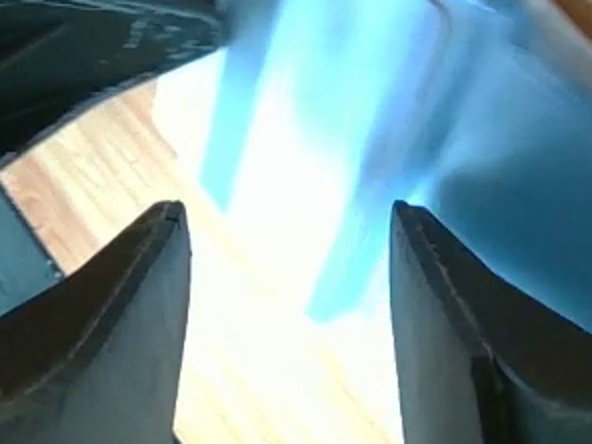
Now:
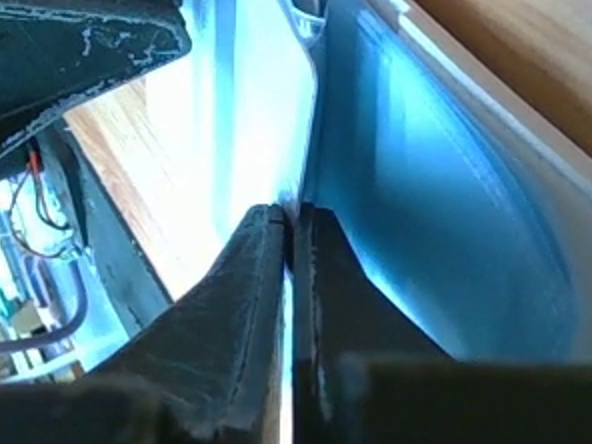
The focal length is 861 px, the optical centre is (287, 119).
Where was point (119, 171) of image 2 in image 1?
[45, 186]
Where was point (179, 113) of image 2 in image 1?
[197, 145]
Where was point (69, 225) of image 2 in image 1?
out of view
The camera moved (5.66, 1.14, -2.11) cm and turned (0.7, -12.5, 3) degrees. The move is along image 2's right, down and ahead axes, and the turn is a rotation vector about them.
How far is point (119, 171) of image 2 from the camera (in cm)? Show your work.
In image 1: (45, 186)
Lens distortion: small
Corrected for the turn = (45, 186) rotated by (-0.7, 12.5, -3) degrees = (243, 201)
Parallax in x = 243 - 119 = 124 px
Pixels from centre = 243 - 287 = -44 px
Depth = (focal length * move right - pixels from centre * move ahead) / parallax = (861 * 5.66 - (-44) * (-2.11)) / 124 = (4873.26 - 92.84) / 124 = 4780.42 / 124 = 38.6 cm
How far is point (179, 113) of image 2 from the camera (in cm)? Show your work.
In image 1: (197, 145)
Lens distortion: small
Corrected for the turn = (197, 145) rotated by (-0.7, 12.5, -3) degrees = (387, 155)
Parallax in x = 387 - 179 = 208 px
Pixels from centre = 387 - 287 = 100 px
Depth = (focal length * move right - pixels from centre * move ahead) / parallax = (861 * 5.66 - 100 * (-2.11)) / 208 = (4873.26 - (-211)) / 208 = 5084.26 / 208 = 24.4 cm
